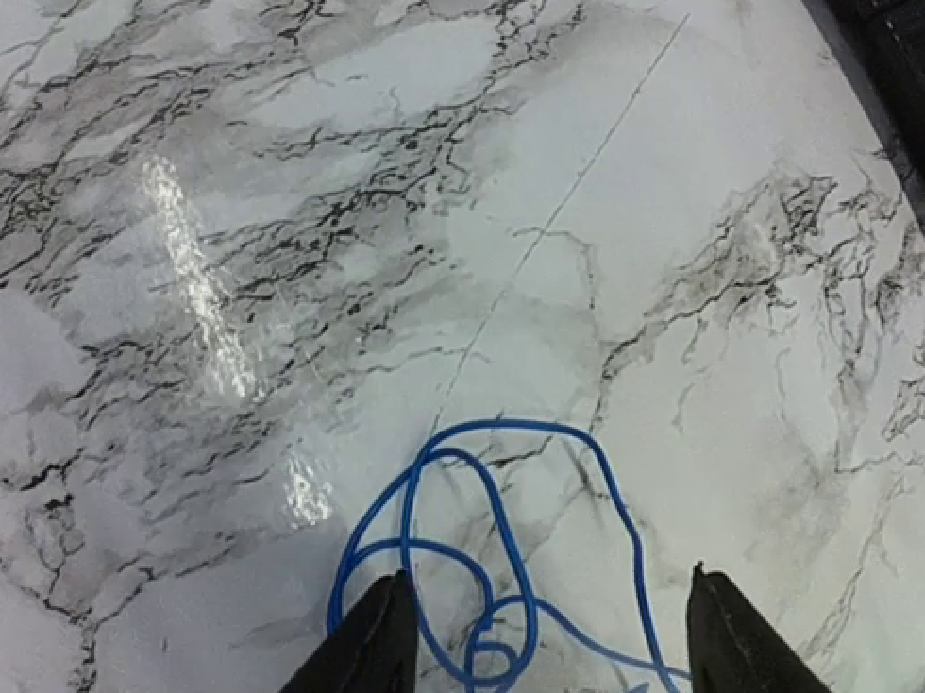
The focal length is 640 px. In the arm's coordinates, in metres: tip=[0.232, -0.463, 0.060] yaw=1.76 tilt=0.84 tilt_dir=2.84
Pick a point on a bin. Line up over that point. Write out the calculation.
Bin: pixel (884, 27)
Spot straight below the gripper: (453, 562)
Offset right in the image ≈ 0.174 m
Offset up in the image ≈ 0.193 m
Image right, in the arm's axes = (cos(yaw), sin(yaw)) = (cos(1.76), sin(1.76)) = (-0.188, 0.982)
Image up, in the arm's axes = (-sin(yaw), cos(yaw)) = (-0.982, -0.188)
Move = offset right · image right + offset up · image up = 0.174 · (-0.188, 0.982) + 0.193 · (-0.982, -0.188) = (-0.222, 0.135) m
Goal = tip + move = (0.232, -0.463) + (-0.222, 0.135) = (0.010, -0.328) m
Distance to move = √((-0.222)² + 0.135²) = 0.260 m
Lined up to begin with (within 0.02 m)? 0.260 ≥ 0.02, so no
